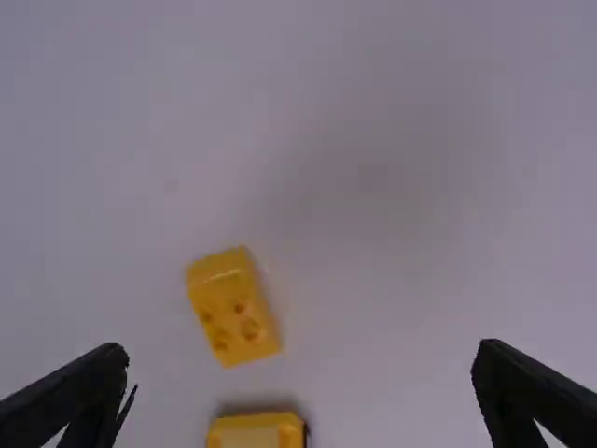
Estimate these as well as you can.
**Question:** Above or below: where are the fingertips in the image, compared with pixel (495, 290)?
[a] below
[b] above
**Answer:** [a]

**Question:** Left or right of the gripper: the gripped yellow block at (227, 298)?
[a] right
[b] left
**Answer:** [b]

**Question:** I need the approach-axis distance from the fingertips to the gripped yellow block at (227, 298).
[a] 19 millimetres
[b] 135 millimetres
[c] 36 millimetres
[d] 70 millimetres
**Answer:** [d]

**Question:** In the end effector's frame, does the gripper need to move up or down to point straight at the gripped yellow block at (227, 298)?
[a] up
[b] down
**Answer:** [b]

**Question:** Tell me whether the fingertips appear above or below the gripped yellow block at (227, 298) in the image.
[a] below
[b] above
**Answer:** [a]

